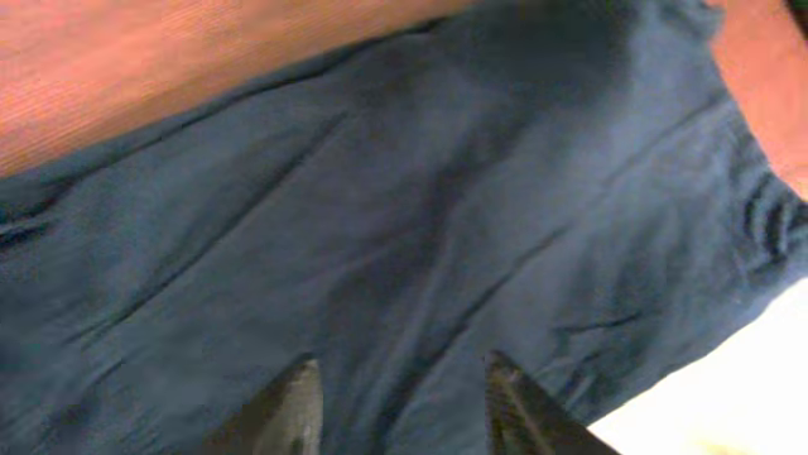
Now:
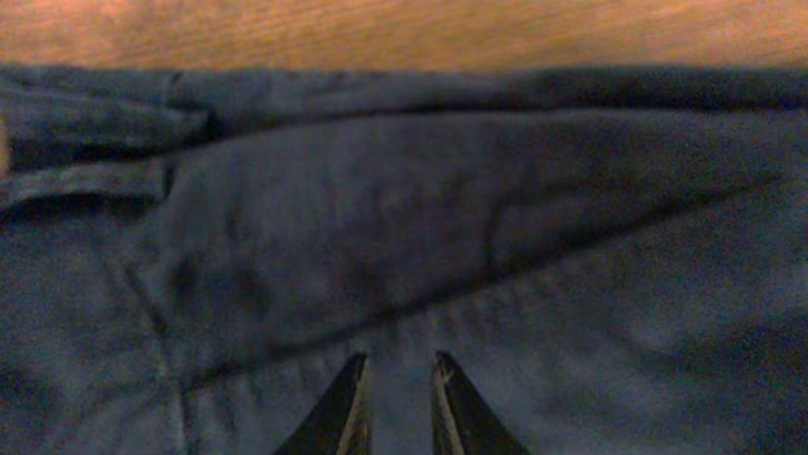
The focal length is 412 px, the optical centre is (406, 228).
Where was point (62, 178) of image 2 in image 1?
out of view
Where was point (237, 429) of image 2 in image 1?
[62, 411]
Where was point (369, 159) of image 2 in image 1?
[99, 220]
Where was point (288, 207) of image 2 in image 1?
[53, 265]
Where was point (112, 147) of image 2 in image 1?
out of view
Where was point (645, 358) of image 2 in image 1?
[314, 278]
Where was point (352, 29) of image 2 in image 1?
[63, 146]
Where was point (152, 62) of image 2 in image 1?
out of view
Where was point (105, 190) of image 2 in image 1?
out of view
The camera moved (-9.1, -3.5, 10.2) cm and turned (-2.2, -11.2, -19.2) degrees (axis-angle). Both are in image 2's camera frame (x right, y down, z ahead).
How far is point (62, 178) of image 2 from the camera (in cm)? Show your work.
In image 1: out of view, so can't triangulate
Depth by eye: about 12.3 cm
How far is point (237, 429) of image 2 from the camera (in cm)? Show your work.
In image 1: (62, 411)
Lens distortion: small
With the camera's turn undone = (62, 411) rotated by (2.2, 11.2, 19.2) degrees = (152, 277)
Parallax in y = 277 - 429 = -152 px
Pixels from centre = 277 - 228 = 49 px
Depth = (focal length * move down - pixels from centre * move ahead) / parallax = (412 * (-3.5) - 49 * 10.2) / (-152) = (-1442 - 499.8) / (-152) = -1941.8 / (-152) = 12.8 cm
